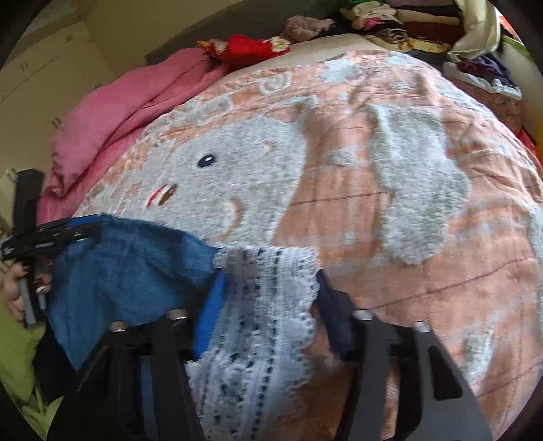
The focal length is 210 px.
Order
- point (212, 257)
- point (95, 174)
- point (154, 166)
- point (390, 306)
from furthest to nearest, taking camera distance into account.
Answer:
point (95, 174) > point (154, 166) > point (212, 257) > point (390, 306)

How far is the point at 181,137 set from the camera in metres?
0.343

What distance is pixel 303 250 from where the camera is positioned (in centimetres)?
9.3

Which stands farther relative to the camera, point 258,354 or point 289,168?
point 289,168

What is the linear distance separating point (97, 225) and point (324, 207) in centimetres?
27.3

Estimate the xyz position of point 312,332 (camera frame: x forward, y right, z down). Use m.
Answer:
(0.080, 0.018, 0.047)

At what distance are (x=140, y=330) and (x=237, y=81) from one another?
585 millimetres

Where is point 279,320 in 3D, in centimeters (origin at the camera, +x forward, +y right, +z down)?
(8.2, 0.4, 4.1)

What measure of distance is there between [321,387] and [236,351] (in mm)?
45

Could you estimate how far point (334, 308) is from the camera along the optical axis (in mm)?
77

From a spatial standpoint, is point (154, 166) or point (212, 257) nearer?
point (212, 257)

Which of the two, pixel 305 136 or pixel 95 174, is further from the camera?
pixel 95 174

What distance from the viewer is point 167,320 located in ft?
0.218

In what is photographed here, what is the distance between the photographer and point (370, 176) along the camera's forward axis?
5.24 inches

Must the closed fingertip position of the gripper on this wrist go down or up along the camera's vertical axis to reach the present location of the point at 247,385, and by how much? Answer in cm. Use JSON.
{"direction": "down", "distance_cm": 3.5}

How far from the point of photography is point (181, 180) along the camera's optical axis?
0.790 feet

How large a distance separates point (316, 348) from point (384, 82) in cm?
34.5

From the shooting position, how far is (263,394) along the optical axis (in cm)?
6.8

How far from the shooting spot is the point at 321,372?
78 millimetres

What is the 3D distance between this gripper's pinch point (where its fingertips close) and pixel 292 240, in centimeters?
2.8

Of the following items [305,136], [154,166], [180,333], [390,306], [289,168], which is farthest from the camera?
[154,166]

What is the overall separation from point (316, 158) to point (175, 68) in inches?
37.59

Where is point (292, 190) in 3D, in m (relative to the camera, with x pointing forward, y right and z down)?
(0.152, 0.017, -0.024)

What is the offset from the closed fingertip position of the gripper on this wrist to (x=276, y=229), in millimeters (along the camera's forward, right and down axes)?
(9, 3, -32)

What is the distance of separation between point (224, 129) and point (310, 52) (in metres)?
0.644

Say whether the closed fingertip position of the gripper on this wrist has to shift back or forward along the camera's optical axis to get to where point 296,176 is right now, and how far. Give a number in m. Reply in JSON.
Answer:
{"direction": "forward", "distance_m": 0.028}

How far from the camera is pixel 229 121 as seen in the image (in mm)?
301
